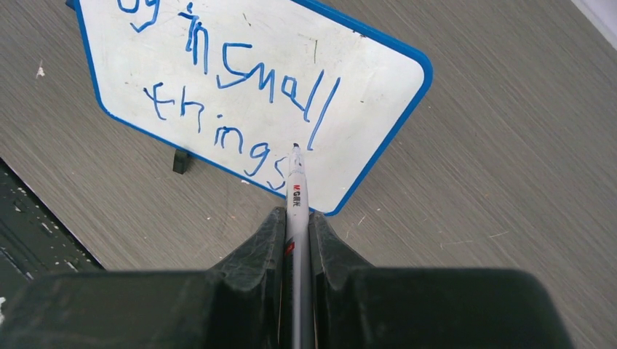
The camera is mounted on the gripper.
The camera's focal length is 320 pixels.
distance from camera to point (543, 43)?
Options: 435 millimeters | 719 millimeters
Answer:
435 millimeters
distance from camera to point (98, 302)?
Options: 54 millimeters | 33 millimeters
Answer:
33 millimeters
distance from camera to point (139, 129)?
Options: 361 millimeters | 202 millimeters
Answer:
361 millimeters
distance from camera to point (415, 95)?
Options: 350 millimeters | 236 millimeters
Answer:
236 millimeters
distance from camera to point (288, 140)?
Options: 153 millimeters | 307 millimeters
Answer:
307 millimeters
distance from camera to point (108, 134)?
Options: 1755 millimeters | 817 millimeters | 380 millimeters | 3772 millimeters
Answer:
380 millimeters
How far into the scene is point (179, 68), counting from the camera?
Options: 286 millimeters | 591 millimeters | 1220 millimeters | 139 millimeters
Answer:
286 millimeters
